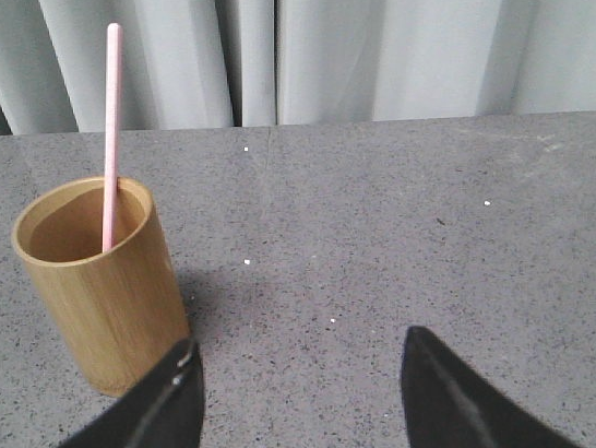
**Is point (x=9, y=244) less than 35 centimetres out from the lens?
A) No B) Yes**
A

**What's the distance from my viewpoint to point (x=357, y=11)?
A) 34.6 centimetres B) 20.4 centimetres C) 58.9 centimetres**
C

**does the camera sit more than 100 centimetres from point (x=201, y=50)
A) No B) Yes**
A

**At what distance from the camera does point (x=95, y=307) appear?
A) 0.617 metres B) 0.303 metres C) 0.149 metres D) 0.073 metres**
B

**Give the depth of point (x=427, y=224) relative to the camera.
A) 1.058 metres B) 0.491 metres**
B

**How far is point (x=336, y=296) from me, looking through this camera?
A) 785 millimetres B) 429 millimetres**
B

